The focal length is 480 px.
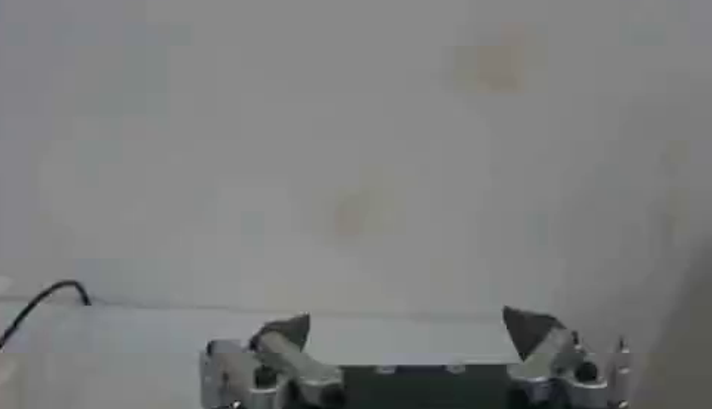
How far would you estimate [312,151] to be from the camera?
0.563 meters

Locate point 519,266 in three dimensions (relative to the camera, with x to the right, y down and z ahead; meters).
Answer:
(0.205, 0.078, 0.591)

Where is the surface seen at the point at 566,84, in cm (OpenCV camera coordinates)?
(23.3, -13.2, 51.9)

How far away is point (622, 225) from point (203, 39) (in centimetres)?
53.3

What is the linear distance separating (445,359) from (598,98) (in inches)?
13.30

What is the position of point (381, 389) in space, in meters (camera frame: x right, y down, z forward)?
(0.007, 0.048, 0.124)

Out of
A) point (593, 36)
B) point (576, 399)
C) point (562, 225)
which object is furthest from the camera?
point (562, 225)

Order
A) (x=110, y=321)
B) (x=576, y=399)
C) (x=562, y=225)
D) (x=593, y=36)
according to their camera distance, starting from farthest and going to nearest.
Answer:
(x=110, y=321) > (x=562, y=225) > (x=593, y=36) > (x=576, y=399)

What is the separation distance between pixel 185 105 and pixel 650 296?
0.620m

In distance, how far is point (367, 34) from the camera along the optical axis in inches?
20.34

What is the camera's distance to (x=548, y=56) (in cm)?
51.0

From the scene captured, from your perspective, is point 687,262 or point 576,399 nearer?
point 576,399

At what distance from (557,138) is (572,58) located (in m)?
0.088

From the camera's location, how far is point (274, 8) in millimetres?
516

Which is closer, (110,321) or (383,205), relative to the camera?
(383,205)

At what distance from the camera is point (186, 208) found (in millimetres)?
598

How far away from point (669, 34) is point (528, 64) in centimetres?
15.5

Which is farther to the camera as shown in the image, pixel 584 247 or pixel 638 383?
pixel 638 383

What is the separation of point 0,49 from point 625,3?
0.690 meters

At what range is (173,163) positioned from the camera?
1.910ft

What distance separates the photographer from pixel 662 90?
1.686 feet

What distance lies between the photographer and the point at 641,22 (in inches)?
19.41

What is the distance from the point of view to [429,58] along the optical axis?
51.9cm
